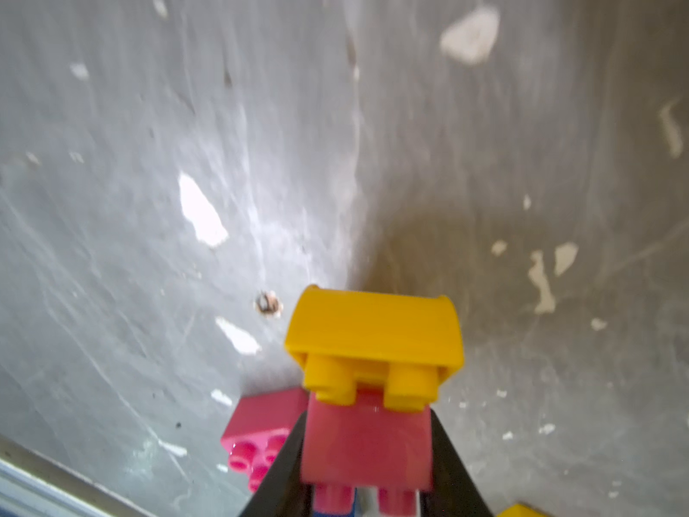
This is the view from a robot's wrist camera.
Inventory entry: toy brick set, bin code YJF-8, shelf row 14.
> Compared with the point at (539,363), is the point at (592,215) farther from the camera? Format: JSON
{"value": false}
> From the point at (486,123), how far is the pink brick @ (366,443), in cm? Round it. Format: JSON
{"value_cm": 8}
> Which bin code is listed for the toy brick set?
The bin code listed is YJF-8.
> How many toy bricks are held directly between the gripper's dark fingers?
One brick is held directly between the fingers.
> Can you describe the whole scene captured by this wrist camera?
A dark gripper holds a pinkish-red toy brick, with a yellow piece with a curved top next to it, above a worn grey surface covered in scratches and pale chipped spots. Another pink brick lies close by, and part of something yellow shows at the bottom edge. A pale strip runs along the lower left corner.
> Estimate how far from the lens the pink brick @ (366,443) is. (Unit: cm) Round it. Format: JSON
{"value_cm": 7}
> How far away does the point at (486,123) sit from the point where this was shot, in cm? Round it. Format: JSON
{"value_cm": 8}
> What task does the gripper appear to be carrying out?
Handling or stacking toy bricks
